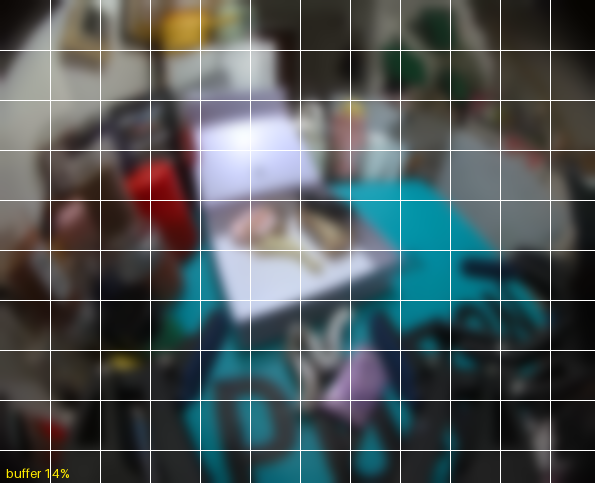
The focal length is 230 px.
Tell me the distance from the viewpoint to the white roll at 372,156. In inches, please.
20.0 inches
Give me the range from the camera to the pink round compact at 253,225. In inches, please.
13.8 inches
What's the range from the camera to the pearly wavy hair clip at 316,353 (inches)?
8.1 inches
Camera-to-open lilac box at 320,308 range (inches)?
10.0 inches
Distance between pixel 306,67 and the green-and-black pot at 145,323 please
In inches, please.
147.7 inches
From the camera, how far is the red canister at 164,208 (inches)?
10.6 inches
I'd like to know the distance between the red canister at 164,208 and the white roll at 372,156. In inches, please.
18.6 inches
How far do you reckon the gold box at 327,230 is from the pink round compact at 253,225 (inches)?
4.5 inches
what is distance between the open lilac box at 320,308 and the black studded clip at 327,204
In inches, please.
6.7 inches
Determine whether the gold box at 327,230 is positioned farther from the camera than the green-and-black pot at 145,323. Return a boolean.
true
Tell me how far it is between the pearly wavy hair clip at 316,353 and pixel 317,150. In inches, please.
16.6 inches
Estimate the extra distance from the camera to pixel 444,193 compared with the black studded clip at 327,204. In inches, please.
8.4 inches
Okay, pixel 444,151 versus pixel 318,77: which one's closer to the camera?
pixel 444,151
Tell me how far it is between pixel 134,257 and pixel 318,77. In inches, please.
128.0 inches
